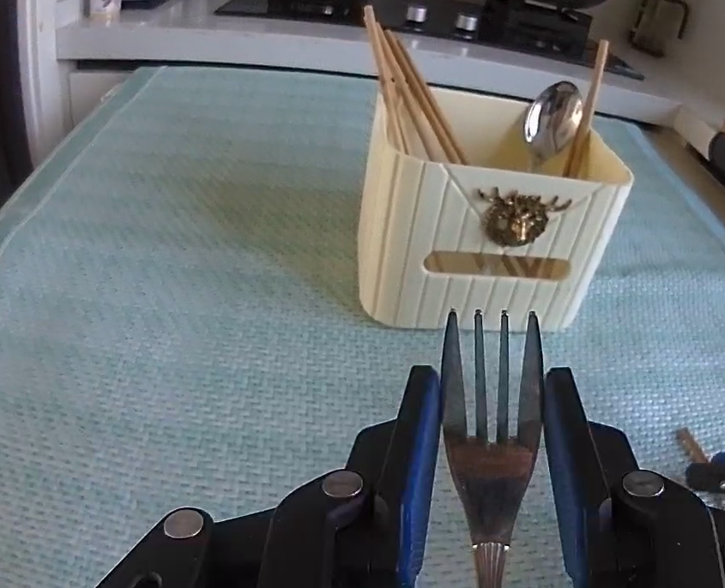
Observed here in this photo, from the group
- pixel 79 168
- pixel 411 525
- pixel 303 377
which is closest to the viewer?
pixel 411 525

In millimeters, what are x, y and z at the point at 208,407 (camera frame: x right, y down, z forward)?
(-91, 66, 295)

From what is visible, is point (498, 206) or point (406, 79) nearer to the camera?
point (498, 206)

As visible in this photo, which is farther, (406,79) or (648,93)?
(648,93)

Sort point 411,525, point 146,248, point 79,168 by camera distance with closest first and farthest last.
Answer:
point 411,525 < point 146,248 < point 79,168

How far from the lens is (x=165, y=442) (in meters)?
0.274

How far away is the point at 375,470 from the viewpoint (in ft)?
0.297

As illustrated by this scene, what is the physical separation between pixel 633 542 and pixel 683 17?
1342 mm

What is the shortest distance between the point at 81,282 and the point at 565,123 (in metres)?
0.384

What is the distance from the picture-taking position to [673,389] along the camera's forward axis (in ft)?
1.073

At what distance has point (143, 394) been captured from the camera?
0.295 meters

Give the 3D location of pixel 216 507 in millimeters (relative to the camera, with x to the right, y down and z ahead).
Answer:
(-78, 107, 249)

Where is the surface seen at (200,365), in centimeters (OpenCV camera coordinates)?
(-10.2, 4.5, 31.8)

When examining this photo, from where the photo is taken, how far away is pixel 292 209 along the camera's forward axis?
457 millimetres

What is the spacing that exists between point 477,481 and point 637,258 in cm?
42.0

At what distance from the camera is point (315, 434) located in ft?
0.949

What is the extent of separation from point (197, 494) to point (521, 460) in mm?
196

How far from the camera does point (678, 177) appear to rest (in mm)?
622

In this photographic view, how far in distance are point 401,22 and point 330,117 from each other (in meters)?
0.316

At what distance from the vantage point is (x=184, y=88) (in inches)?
25.17

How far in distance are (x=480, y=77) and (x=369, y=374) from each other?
55.8cm

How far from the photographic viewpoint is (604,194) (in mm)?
287

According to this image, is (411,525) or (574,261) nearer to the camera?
(411,525)
